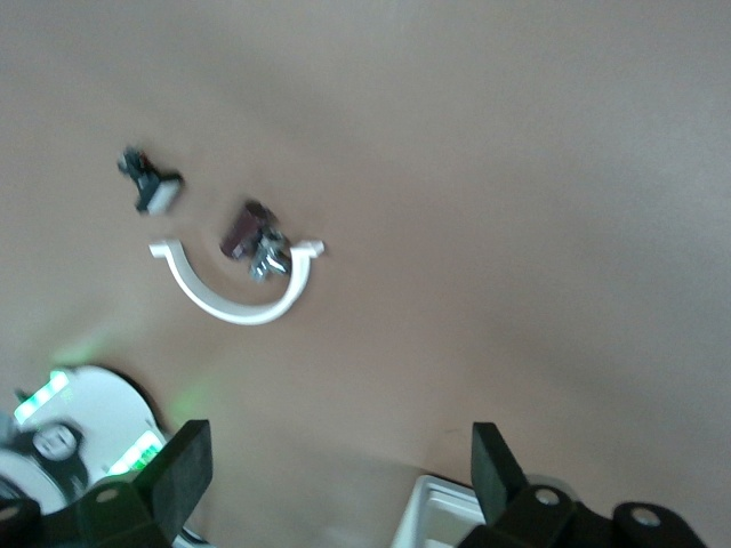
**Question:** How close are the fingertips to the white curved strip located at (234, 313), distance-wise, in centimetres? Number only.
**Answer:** 37.1

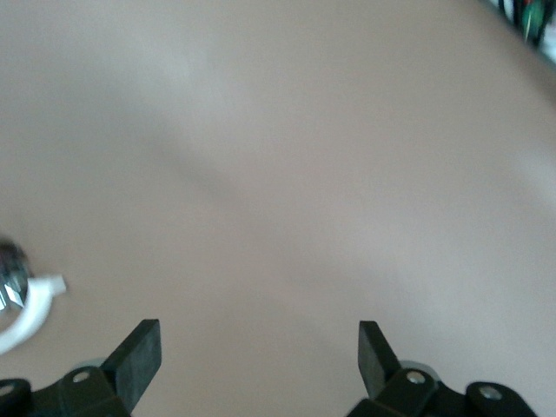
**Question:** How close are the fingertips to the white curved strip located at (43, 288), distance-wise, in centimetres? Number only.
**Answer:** 35.2

